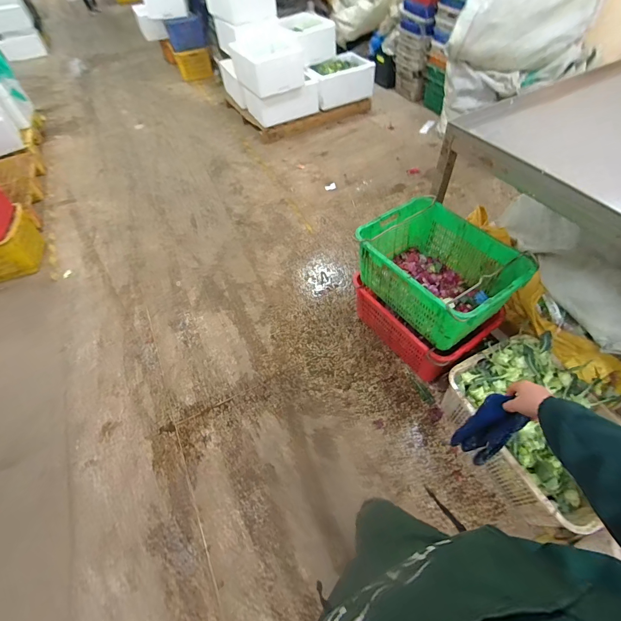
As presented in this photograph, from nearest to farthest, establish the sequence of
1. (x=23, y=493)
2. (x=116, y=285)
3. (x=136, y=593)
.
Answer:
(x=136, y=593)
(x=23, y=493)
(x=116, y=285)

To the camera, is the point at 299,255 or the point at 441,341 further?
the point at 299,255

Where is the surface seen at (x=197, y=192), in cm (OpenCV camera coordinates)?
(-85.6, -88.7, 246.6)

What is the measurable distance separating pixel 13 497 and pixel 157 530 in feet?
1.888

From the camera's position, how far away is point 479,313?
1.114 metres

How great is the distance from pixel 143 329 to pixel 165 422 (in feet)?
1.830

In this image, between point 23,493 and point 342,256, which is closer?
point 23,493

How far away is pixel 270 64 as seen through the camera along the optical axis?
7.656ft

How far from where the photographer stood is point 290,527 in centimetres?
125.7

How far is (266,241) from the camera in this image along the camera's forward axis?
6.902ft

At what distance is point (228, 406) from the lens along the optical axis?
1520mm

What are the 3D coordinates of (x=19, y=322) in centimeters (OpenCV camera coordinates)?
(-159.2, 6.5, 178.9)

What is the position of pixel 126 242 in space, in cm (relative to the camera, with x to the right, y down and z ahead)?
(-123.8, -45.8, 219.7)

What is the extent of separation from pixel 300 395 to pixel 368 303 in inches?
21.16

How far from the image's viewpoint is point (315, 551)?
1212 millimetres

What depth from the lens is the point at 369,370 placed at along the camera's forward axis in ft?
5.191

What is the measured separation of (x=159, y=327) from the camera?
70.12 inches

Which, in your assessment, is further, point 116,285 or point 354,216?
point 354,216

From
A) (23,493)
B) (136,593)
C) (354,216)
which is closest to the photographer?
(136,593)

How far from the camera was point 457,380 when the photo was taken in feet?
4.143

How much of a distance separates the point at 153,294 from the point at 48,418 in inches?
30.46

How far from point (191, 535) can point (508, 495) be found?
1.216 metres

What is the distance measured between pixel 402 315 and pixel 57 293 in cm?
196.0
